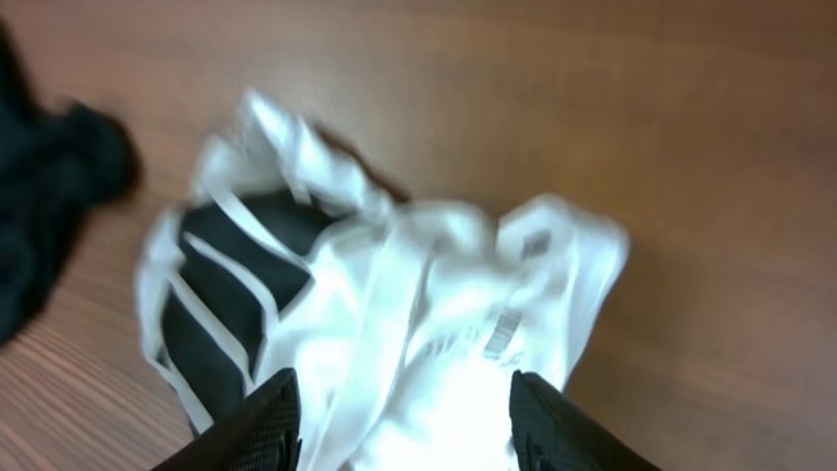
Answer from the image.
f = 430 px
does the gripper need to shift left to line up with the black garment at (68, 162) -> yes
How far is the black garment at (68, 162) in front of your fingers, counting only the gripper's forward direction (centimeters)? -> 21.9 cm
